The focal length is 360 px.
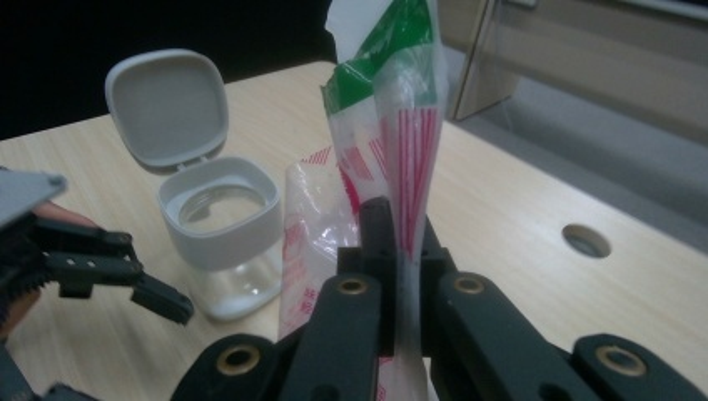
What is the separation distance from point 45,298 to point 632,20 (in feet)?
5.535

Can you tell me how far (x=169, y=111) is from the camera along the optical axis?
24.5 cm

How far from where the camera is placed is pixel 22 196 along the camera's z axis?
17.2 cm

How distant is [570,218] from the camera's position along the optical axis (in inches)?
16.35

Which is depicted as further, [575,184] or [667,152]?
[667,152]

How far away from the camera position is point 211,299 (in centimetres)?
29.2

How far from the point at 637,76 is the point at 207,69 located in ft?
5.234

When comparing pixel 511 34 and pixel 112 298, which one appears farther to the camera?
pixel 511 34

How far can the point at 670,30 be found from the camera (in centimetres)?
119.8

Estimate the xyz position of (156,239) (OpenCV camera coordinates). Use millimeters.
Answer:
(-188, 38, 345)

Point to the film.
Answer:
(403, 276)

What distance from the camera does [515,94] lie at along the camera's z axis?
6.926 ft

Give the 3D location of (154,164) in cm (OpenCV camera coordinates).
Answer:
(-13.9, -2.5, 25.2)

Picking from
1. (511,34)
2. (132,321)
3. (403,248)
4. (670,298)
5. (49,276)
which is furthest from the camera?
(511,34)

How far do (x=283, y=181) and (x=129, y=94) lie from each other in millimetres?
213

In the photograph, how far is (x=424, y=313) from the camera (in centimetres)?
7.8

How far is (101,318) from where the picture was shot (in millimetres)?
283

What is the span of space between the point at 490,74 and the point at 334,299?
194.5 cm
